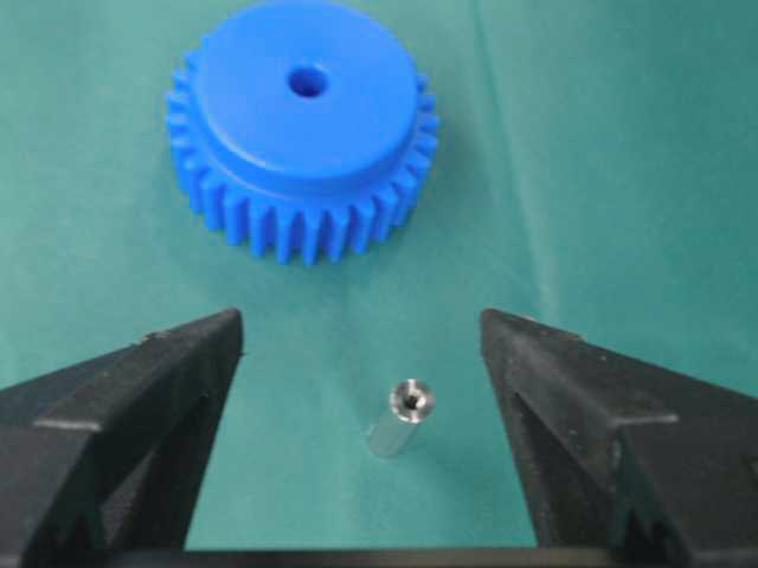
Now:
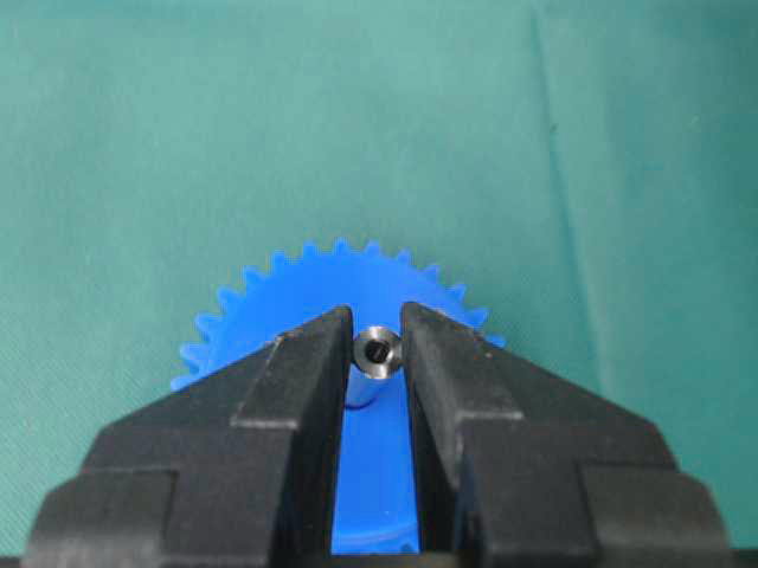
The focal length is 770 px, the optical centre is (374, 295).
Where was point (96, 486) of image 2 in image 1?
out of view
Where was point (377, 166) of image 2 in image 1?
out of view
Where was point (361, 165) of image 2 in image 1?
out of view
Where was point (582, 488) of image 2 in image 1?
on the gripper
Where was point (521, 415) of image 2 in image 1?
on the gripper
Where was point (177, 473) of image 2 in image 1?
out of view
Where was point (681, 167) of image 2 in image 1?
out of view
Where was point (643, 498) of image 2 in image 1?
on the gripper
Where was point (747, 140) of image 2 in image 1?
out of view
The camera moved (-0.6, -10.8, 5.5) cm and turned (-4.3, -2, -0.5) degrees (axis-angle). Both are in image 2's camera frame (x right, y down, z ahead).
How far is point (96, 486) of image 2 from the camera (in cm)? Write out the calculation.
Match in image 1: out of view, so can't triangulate
Depth by eye ≈ 7.7 cm
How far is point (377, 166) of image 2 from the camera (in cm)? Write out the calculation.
Match in image 1: out of view, so can't triangulate
Depth by eye ≈ 22.0 cm
